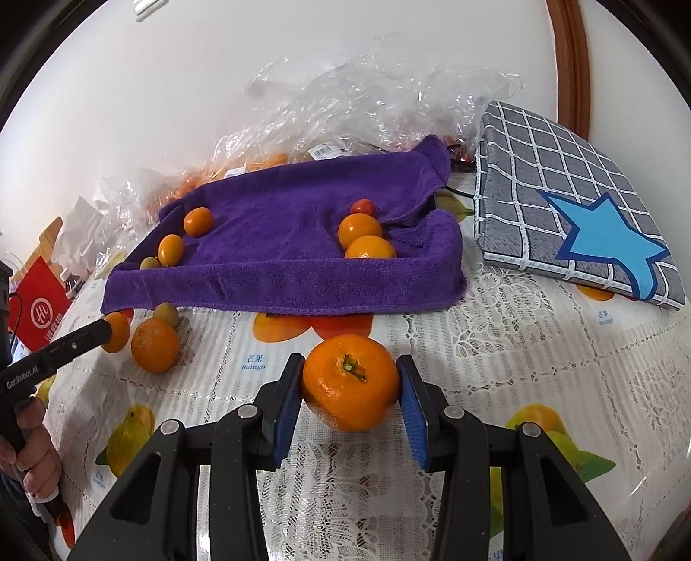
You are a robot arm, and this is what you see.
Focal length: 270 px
(1) would the towel near (270, 254) travel farther from the camera or closer to it on its way to the large orange near (351, 382)?
Solution: closer
(2) Would the large orange near (351, 382) turn out narrow enough for fingers spreading to 10 centimetres? Reply YES or NO.
Solution: YES
(3) If the large orange near (351, 382) were slid to the towel near (270, 254), which way would it move in the image, down or up?
Solution: up
